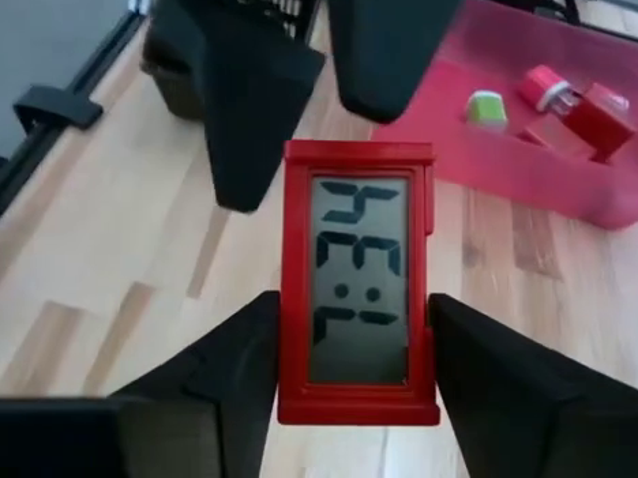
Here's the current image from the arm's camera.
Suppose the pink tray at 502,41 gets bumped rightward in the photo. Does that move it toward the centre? No.
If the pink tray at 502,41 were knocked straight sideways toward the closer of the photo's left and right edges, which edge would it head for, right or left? Right.
